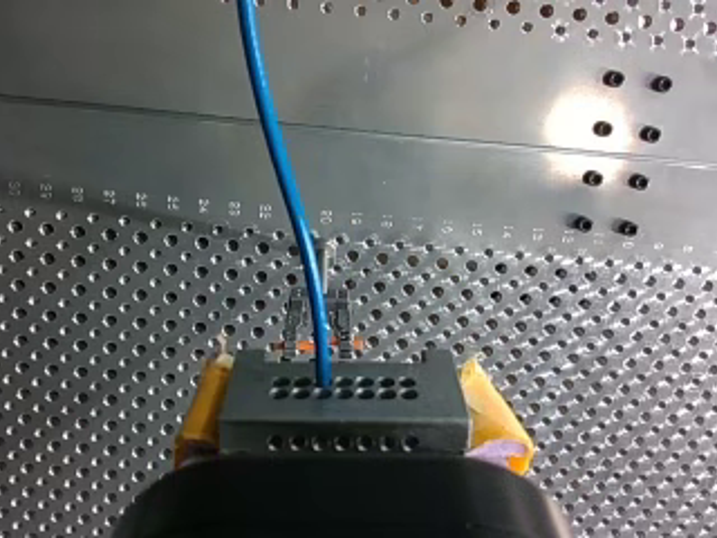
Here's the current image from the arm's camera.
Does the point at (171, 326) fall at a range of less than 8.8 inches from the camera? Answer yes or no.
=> no
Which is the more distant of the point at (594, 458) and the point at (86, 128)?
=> the point at (594, 458)
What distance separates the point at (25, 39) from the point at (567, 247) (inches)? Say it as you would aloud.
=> fourteen inches
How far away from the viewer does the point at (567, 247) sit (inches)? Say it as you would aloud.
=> eighteen inches
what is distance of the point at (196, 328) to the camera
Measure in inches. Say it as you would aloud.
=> eighteen inches
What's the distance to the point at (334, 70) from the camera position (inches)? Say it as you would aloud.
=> sixteen inches
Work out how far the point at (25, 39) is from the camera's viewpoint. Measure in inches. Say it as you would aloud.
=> sixteen inches
